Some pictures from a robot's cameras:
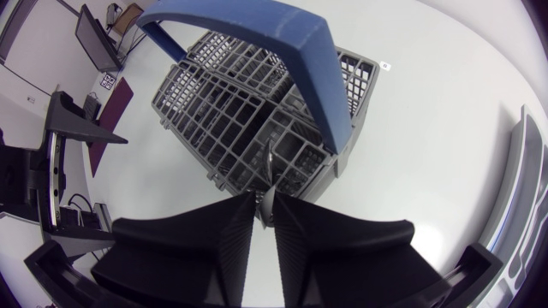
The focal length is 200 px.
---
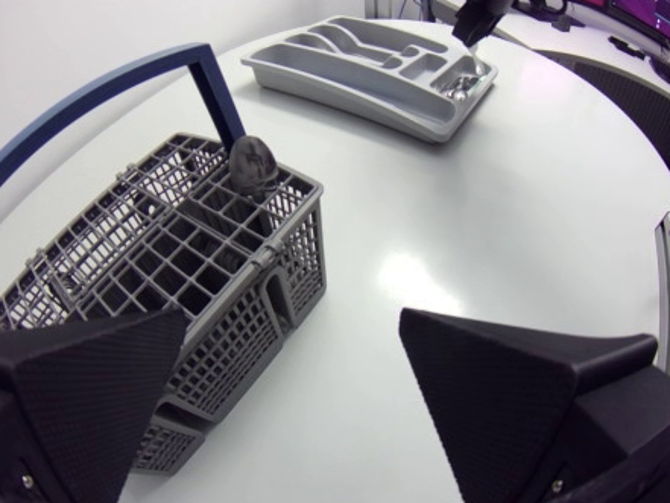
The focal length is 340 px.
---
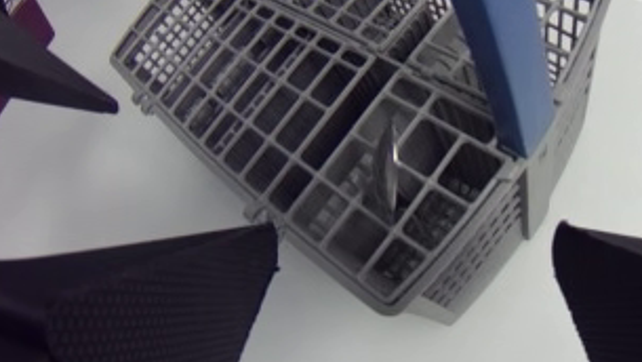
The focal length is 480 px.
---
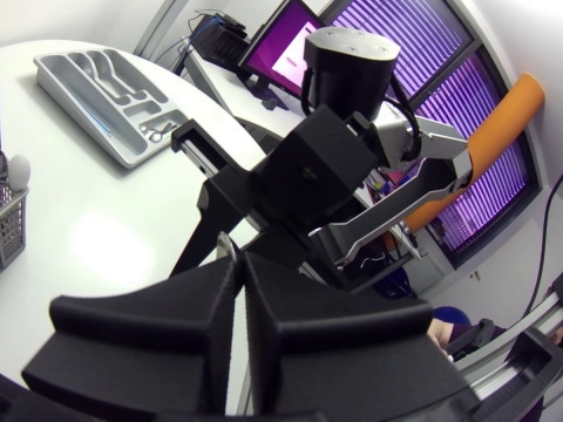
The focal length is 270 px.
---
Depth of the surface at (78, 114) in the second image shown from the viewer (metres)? 0.114 m.
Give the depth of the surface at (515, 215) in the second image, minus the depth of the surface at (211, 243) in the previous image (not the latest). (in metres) 0.257 m.
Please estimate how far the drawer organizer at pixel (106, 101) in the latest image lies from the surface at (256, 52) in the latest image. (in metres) 0.868 m.
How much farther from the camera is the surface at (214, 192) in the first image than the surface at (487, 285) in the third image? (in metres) 0.043 m.
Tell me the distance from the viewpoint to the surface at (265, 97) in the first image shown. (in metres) 0.151 m.
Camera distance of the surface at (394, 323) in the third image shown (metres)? 0.257 m.
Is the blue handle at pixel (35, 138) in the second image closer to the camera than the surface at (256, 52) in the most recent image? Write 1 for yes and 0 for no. 1
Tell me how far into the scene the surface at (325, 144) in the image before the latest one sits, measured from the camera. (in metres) 0.176 m.
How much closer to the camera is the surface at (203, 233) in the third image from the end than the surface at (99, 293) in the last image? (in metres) 0.084 m.
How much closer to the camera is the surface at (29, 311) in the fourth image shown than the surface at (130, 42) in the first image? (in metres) 0.592 m.
